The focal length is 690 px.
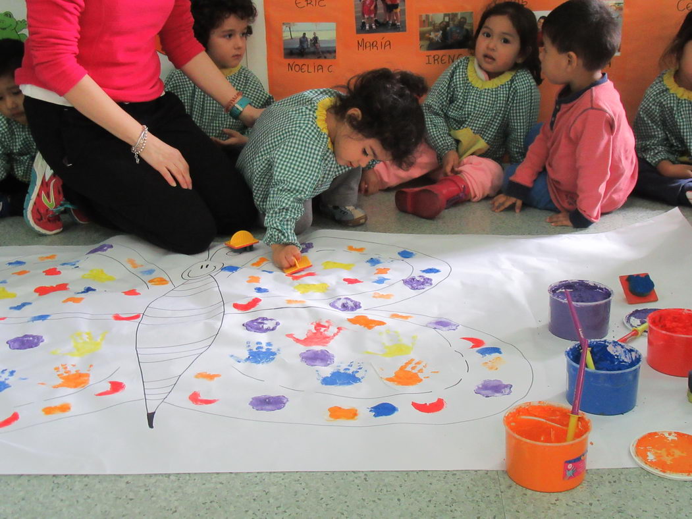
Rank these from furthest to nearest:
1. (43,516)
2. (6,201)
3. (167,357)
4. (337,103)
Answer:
1. (6,201)
2. (337,103)
3. (167,357)
4. (43,516)

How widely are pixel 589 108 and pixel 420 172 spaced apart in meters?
0.57

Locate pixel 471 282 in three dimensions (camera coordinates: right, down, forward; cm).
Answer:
(24, 4, 132)

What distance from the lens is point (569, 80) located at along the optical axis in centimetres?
169

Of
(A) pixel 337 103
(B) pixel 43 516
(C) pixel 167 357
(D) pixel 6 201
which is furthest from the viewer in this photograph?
(D) pixel 6 201

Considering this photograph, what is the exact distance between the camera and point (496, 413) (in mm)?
911

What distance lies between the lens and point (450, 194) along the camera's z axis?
179 cm

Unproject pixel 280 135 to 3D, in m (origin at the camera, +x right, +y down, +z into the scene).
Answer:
(-0.15, -0.28, 1.56)

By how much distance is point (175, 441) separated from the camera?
0.88m

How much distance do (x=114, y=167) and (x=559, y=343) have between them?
988 mm

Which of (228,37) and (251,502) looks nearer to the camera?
(251,502)

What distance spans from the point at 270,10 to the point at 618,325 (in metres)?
1.48

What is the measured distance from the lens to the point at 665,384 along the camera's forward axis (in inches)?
37.9

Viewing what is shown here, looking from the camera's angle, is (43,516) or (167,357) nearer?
(43,516)

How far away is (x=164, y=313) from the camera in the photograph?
1230mm

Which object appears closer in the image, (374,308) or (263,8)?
(374,308)

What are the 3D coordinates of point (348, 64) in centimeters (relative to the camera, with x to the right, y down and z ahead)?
(1, -61, 216)

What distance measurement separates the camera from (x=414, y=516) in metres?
0.75

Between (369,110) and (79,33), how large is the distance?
2.04ft

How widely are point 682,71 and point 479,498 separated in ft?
5.15

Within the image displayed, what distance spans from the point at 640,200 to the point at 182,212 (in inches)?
46.7

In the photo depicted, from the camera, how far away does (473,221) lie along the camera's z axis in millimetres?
1729

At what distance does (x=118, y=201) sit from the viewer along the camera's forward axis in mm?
1521
